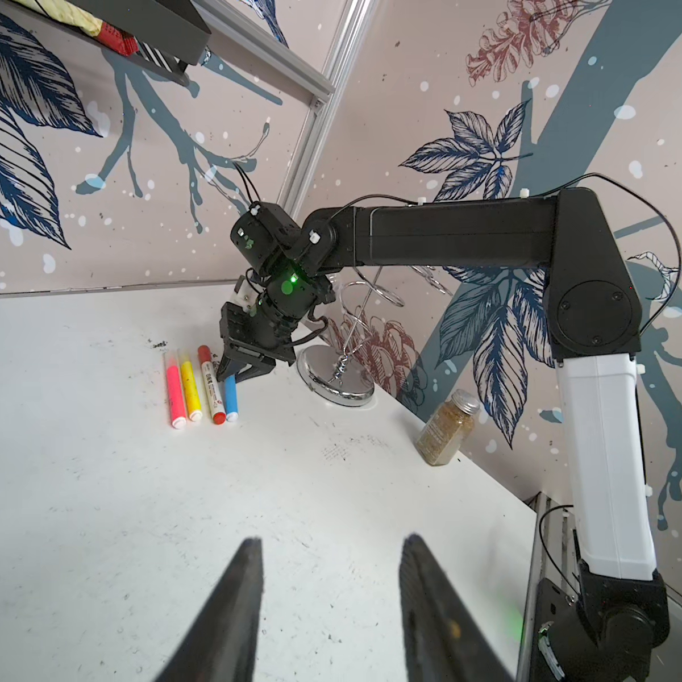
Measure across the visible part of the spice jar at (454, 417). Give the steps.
Physical size ≈ 12.2 cm
Edge pixels: (425, 460), (471, 394)
Apparent size = sqrt((471 - 425)^2 + (460 - 394)^2) = 80 px
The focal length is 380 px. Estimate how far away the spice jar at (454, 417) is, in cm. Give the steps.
Depth = focal length * physical size / apparent size = 380 * 12.2 / 80 = 58.0 cm
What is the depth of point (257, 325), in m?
0.470
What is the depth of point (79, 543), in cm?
31.2
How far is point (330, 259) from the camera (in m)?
0.405
